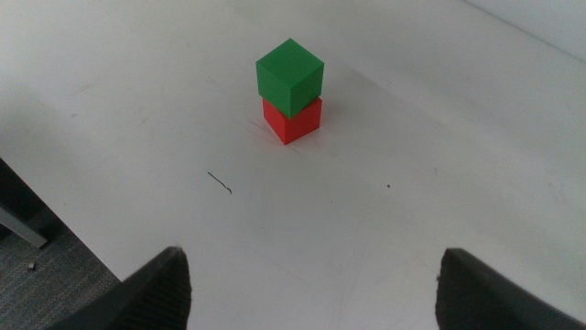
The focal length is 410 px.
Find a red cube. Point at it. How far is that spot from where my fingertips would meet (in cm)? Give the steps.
Where the fingertips would meet: pixel (312, 278), depth ≈ 11.9 cm
Red cube: pixel (295, 124), depth ≈ 45.8 cm
Forward = object depth − fingertip depth = 45.8 − 11.9 = 33.9 cm
Right of the fingertips ≈ 0.2 cm
Down from the fingertips ≈ -8.0 cm
Total distance = √(forward² + right² + down²) = √(33.9² + 0.2² + (-8.0)²) = 34.8 cm
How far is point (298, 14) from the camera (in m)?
0.597
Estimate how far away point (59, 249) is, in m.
1.209
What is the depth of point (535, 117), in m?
0.513
